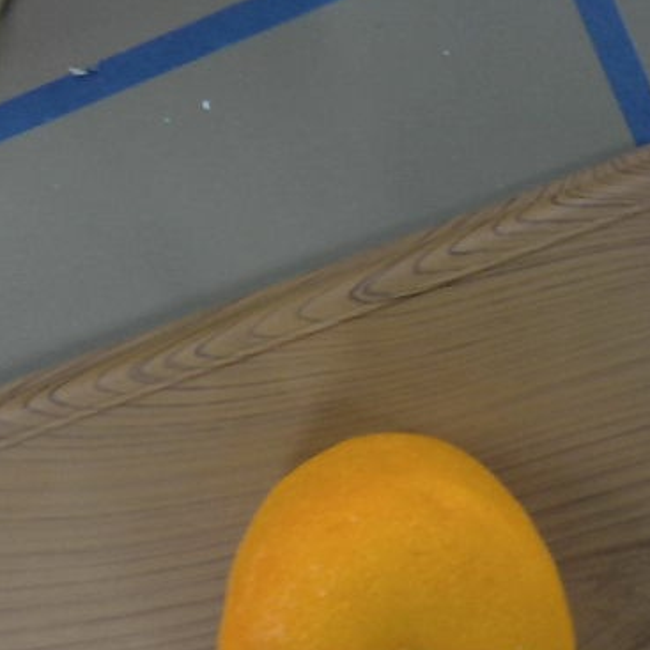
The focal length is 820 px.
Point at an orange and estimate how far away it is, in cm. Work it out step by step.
Location: (390, 555)
Edge pixels: (238, 549), (546, 549)
Size in pixels = 546 − 238 = 308 px
True size ≈ 6.3 cm
Distance from the camera = focal length × true size / size in pixels = 820 × 6.3 / 308 = 16.8 cm
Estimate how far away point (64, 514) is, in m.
0.209
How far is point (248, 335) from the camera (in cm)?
20.9
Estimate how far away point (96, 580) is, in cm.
20.8
